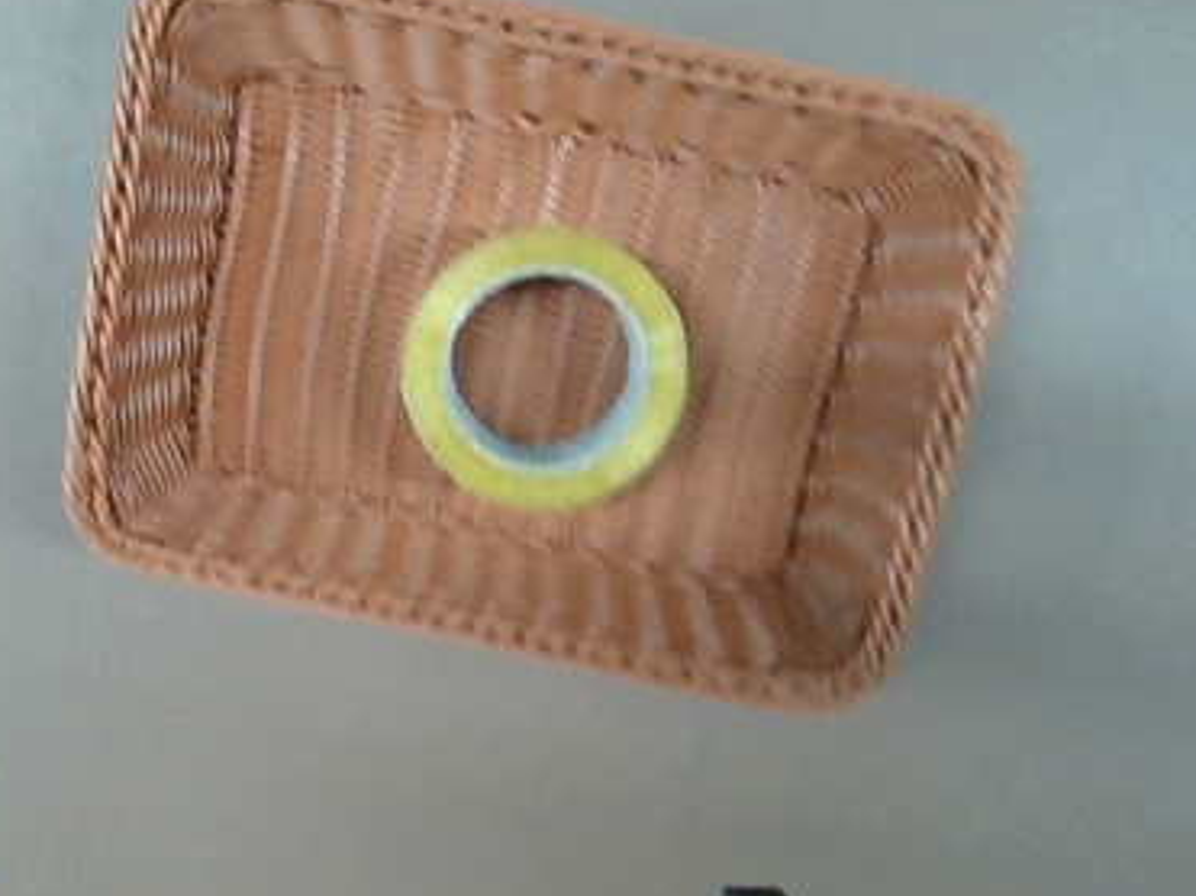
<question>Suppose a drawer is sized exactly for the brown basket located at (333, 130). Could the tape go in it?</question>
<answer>yes</answer>
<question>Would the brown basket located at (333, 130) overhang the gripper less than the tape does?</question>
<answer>no</answer>
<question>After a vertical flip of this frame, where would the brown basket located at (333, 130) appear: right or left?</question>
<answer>left</answer>
